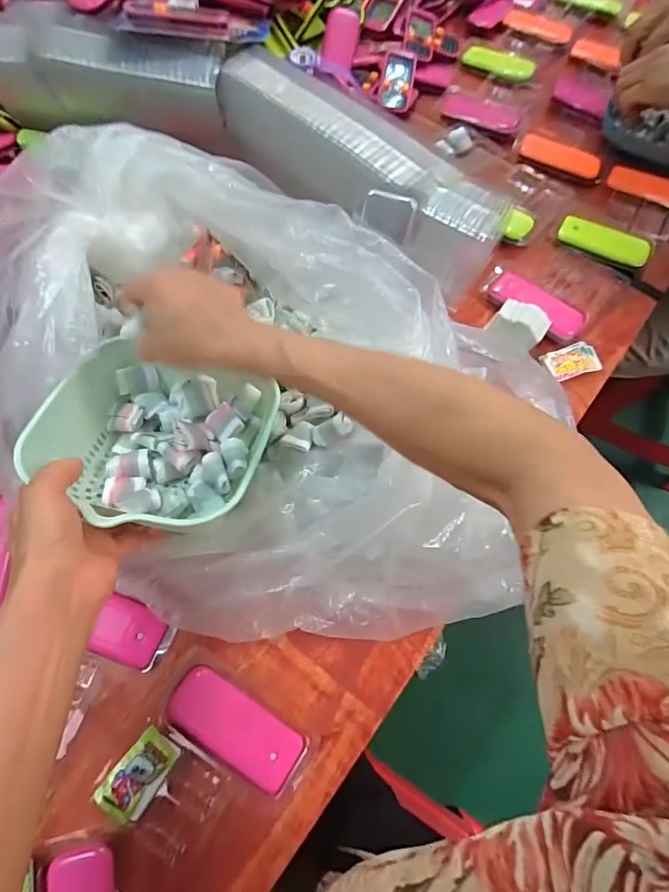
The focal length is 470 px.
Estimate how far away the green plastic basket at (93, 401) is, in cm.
36.6
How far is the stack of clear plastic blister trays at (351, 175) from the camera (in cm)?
48.8
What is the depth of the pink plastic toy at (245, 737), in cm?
36.4
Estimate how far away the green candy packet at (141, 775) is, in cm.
33.9
